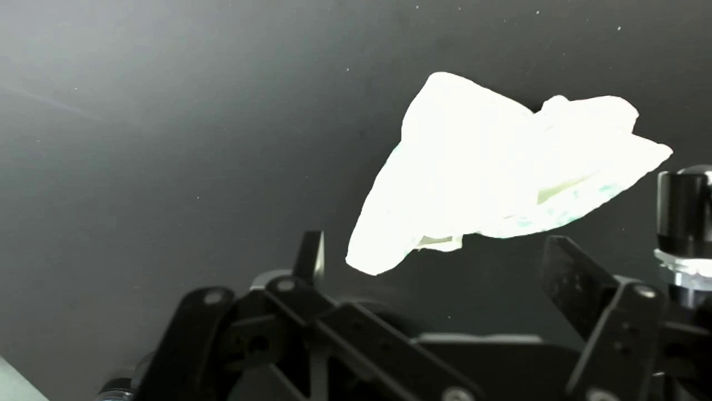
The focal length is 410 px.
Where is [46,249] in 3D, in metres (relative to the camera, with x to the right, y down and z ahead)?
(-0.324, 0.049, 0.424)

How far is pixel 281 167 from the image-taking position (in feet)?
1.165

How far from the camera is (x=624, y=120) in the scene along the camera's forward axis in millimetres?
302

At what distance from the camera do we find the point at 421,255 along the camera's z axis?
38.2cm

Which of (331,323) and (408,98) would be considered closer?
(331,323)

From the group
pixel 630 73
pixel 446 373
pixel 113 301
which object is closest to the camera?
pixel 446 373

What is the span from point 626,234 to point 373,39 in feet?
0.880

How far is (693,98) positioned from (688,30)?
0.162ft

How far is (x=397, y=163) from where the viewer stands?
0.336 meters

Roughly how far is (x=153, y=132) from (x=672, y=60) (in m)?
0.404

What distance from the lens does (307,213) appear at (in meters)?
0.373

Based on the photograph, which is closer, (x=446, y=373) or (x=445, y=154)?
(x=446, y=373)

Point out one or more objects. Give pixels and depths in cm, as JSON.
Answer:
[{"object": "cloth", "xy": [473, 161], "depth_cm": 33.0}]

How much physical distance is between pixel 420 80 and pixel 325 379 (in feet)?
0.840

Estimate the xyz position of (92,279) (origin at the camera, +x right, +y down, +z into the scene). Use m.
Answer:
(-0.285, 0.082, 0.438)

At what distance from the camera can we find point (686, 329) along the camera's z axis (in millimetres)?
111

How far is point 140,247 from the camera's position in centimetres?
41.1

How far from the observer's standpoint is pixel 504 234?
0.348 meters
